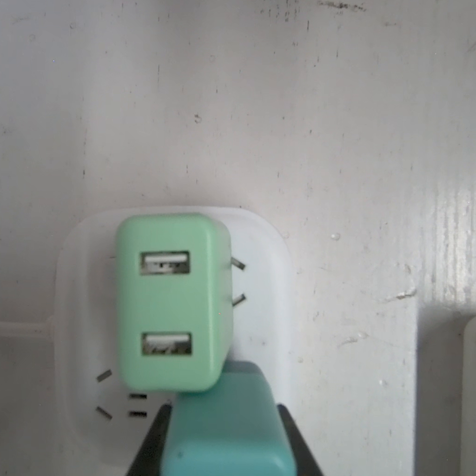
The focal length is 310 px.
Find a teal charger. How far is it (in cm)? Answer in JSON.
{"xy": [229, 462], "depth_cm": 6.1}
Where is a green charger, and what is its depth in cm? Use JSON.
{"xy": [173, 249], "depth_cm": 7.5}
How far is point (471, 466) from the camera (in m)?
0.125
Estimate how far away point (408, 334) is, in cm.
13.9
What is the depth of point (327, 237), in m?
0.145
